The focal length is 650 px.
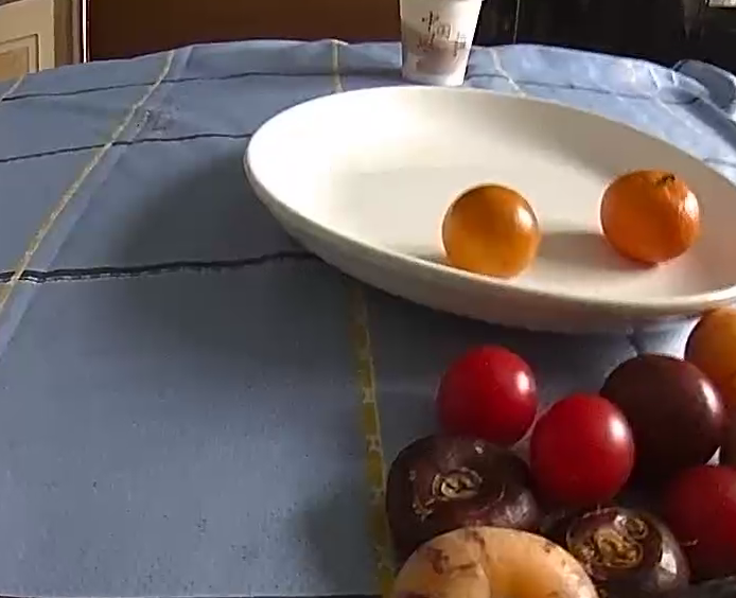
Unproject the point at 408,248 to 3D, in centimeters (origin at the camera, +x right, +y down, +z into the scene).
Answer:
(1.8, -2.3, 29.3)

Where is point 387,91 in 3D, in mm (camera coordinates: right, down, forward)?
(11, -131, 397)

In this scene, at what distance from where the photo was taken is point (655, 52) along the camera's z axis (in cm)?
128.5

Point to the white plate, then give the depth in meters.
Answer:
[371,172], 0.355 meters

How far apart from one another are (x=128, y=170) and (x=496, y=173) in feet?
0.71

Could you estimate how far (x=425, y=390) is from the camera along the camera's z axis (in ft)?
0.72

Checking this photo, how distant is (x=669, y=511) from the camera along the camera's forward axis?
0.16m

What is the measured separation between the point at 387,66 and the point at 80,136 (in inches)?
11.34

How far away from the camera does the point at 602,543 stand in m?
0.15

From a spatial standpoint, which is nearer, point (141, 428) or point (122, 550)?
point (122, 550)

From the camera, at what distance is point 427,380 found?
22.4 centimetres

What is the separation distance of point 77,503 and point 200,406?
53mm

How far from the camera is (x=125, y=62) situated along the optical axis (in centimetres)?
61.3

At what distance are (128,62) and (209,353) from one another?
503mm

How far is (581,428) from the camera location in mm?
166

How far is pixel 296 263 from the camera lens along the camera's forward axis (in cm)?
28.5

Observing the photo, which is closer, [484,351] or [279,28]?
[484,351]

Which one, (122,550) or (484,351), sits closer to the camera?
(122,550)
